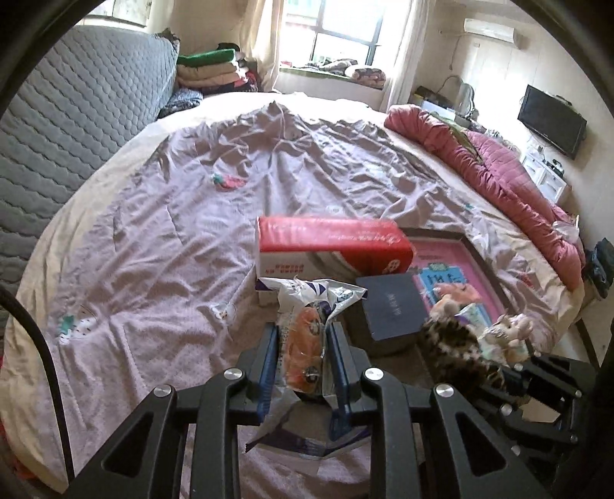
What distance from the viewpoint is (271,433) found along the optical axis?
92 mm

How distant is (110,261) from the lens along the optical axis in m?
0.25

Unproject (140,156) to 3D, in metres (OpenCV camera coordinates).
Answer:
(-0.461, -0.315, 0.486)

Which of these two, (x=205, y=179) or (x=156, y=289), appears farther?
(x=205, y=179)

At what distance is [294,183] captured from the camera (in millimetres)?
451

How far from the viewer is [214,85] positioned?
1231 millimetres

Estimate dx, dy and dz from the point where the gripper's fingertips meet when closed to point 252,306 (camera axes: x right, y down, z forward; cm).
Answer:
(-5.9, 0.9, 13.2)

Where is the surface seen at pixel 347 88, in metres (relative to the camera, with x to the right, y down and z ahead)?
(0.536, -2.269, 2.306)

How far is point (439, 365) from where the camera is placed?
0.10m

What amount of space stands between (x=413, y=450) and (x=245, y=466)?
179 mm

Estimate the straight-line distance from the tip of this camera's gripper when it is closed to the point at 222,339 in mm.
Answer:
132

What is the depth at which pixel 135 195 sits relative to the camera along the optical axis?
13.88 inches

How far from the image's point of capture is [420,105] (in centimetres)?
229.7

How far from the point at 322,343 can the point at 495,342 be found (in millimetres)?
265

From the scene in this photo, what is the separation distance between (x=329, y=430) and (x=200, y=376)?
0.506 ft

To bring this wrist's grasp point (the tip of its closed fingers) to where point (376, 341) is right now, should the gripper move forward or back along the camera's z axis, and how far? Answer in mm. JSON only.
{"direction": "forward", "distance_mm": 75}

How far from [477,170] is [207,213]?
104.0 centimetres

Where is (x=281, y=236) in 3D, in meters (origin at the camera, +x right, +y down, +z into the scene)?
(-0.024, -0.032, 0.238)

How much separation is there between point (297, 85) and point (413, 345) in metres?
3.03

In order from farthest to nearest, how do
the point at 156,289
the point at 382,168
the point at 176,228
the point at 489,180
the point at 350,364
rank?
1. the point at 489,180
2. the point at 382,168
3. the point at 176,228
4. the point at 156,289
5. the point at 350,364

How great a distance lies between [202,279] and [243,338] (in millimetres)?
97

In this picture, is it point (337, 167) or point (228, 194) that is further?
point (337, 167)

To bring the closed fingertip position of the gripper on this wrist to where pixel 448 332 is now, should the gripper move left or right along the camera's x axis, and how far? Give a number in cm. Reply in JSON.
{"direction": "right", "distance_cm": 8.2}

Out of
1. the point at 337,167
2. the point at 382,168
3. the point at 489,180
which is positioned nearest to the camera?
the point at 337,167

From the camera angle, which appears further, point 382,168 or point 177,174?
point 382,168

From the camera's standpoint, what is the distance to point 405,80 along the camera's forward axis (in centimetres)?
211.6

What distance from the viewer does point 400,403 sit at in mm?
62
